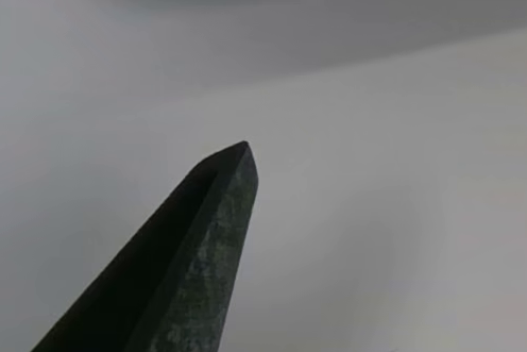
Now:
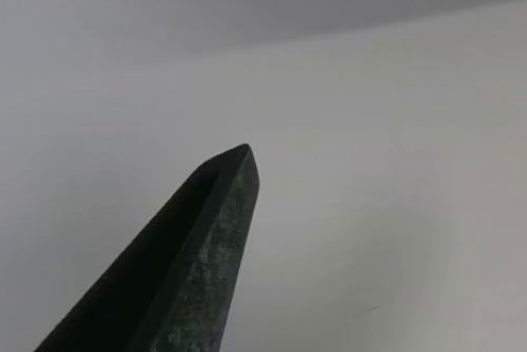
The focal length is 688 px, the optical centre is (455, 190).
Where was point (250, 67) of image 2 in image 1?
[252, 104]
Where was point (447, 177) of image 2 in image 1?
[460, 213]
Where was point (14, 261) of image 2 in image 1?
[18, 313]
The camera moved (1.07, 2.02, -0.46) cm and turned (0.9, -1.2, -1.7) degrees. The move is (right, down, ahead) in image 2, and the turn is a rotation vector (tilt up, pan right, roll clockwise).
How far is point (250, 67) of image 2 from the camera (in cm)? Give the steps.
Match in image 1: (252, 104)
Lens distortion: small
With the camera's turn undone = (252, 104) rotated by (-0.9, 1.2, 1.7) degrees = (270, 110)
Shift in y = 110 - 67 = 43 px
Pixels from centre = 110 - 190 = -80 px
Depth = (focal length * move down - pixels from centre * move ahead) / shift = (688 * 2.02 - (-80) * (-0.46)) / 43 = (1389.76 - 36.8) / 43 = 1352.96 / 43 = 31.5 cm
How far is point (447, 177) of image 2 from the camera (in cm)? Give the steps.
Match in image 1: (460, 213)
Lens distortion: small
With the camera's turn undone = (460, 213) rotated by (-0.9, 1.2, 1.7) degrees = (474, 224)
Shift in y = 224 - 177 = 47 px
Pixels from centre = 224 - 190 = 34 px
Depth = (focal length * move down - pixels from centre * move ahead) / shift = (688 * 2.02 - 34 * (-0.46)) / 47 = (1389.76 - (-15.64)) / 47 = 1405.4 / 47 = 29.9 cm
